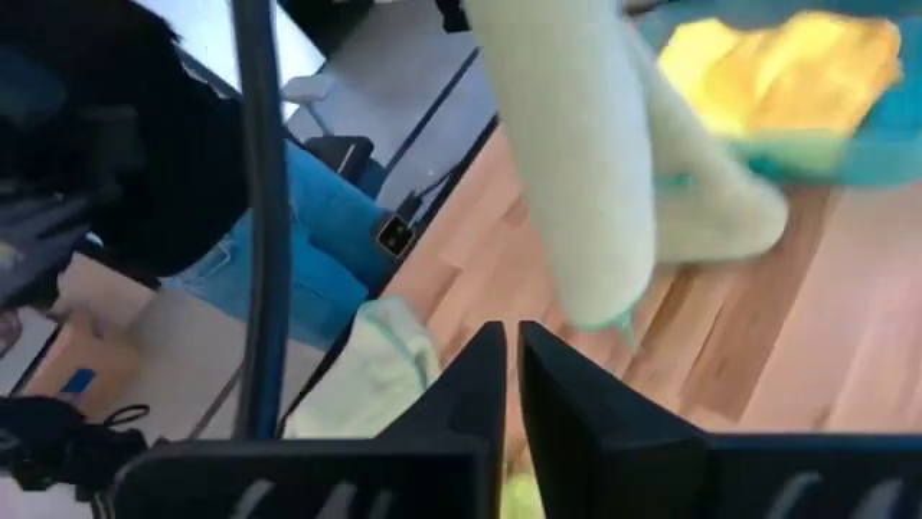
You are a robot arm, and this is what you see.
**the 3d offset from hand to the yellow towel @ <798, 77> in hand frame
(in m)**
0.267 to the right, 0.064 up, 0.322 forward

